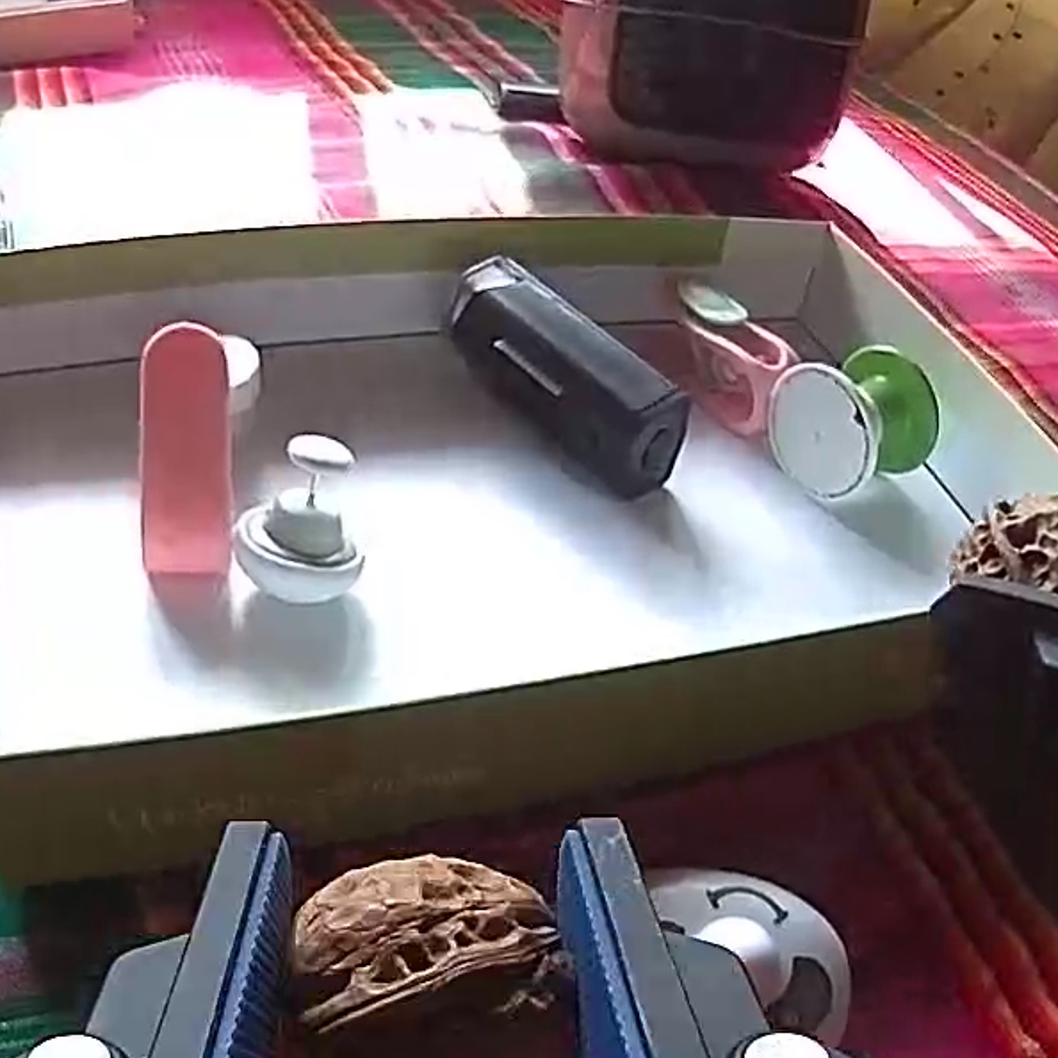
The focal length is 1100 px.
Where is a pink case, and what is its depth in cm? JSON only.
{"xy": [182, 472], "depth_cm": 20.7}
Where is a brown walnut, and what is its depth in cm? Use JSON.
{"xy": [423, 978], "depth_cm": 9.9}
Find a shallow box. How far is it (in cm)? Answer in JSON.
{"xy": [419, 747], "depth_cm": 16.5}
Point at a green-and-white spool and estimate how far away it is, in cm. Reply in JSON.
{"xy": [857, 424], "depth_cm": 23.9}
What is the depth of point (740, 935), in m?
0.151
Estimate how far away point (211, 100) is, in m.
0.403
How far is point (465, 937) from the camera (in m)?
0.103
